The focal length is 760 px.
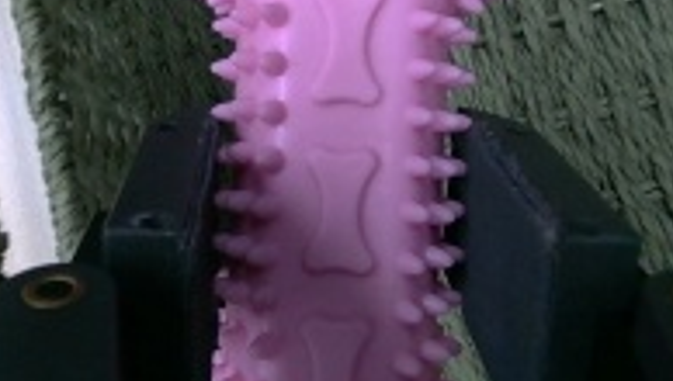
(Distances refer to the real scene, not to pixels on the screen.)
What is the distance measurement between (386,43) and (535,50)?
0.468ft

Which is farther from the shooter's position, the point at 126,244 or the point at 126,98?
the point at 126,98

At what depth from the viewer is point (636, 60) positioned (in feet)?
0.672

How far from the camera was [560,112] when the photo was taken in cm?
20.7

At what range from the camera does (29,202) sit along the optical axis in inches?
8.79

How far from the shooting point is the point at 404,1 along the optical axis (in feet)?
0.246

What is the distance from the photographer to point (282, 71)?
0.242 ft

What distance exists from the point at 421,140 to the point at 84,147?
0.334ft

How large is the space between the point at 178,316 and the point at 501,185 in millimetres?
36

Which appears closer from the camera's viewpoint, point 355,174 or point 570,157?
point 355,174

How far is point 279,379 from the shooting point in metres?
0.077

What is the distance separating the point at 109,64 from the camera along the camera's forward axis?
19.3 cm

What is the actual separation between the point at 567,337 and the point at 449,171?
0.063 feet

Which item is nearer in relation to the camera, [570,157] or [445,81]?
[445,81]

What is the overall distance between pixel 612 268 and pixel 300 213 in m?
0.029

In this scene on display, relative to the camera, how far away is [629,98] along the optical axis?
205 millimetres

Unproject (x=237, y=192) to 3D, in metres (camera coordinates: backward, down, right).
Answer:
(-0.078, 0.000, -0.010)

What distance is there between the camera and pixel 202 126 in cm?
8.9

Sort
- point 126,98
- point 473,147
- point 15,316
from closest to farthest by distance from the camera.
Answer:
point 15,316, point 473,147, point 126,98

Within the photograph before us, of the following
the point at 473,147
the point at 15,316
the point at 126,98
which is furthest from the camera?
the point at 126,98

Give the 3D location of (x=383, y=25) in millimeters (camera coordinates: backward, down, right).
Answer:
(-75, -16, 5)

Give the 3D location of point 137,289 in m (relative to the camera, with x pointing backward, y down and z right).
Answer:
(-0.068, 0.009, -0.018)
